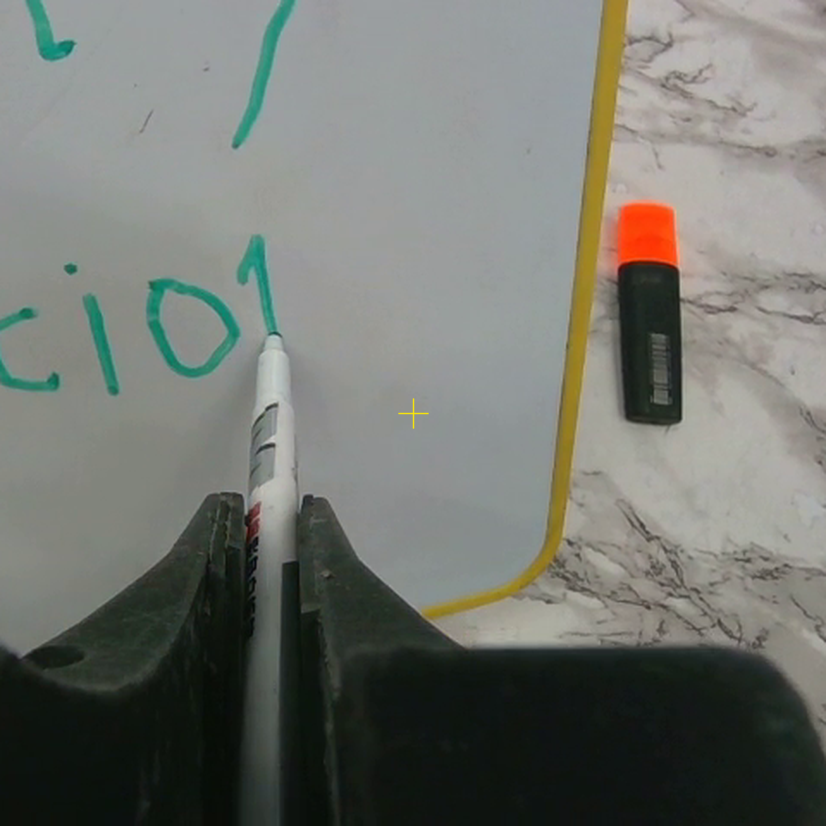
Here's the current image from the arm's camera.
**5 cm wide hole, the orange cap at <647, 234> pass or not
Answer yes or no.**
yes

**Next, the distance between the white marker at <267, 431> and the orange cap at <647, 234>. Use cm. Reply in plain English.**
approx 26.1 cm

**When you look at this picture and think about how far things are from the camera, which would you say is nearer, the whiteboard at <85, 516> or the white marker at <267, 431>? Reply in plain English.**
The white marker is nearer the lens.

